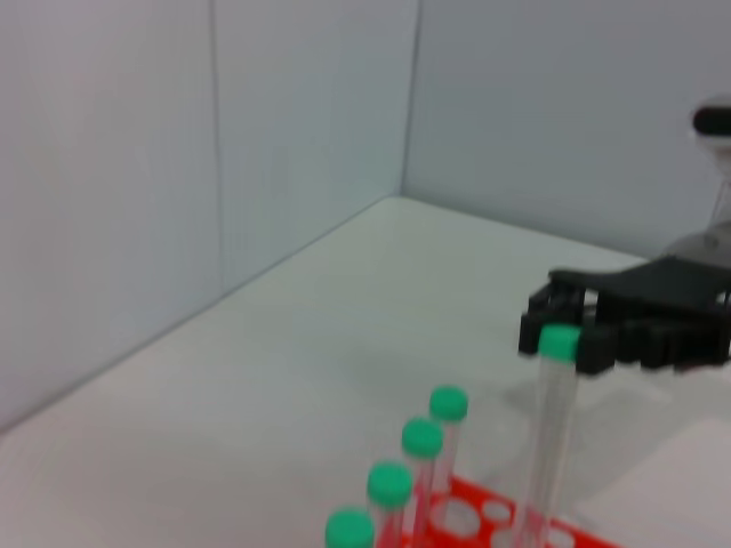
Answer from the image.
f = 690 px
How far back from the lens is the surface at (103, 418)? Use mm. Close to 518 mm.
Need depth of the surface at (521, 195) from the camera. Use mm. Roughly 886 mm from the viewpoint.
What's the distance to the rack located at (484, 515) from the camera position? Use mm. Maybe 394 mm.
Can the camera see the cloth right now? No.
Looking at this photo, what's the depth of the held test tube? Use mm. About 333 mm from the camera.
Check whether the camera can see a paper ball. No.
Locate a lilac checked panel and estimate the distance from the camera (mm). No lilac checked panel in view, so I can't say.
